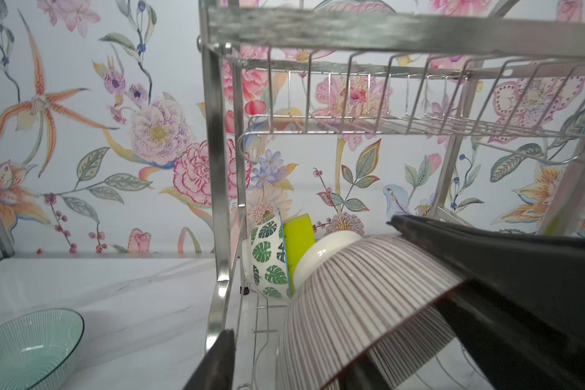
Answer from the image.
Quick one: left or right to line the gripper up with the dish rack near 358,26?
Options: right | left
right
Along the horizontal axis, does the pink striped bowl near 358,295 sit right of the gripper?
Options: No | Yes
Yes
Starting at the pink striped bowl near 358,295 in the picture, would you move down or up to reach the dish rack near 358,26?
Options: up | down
up
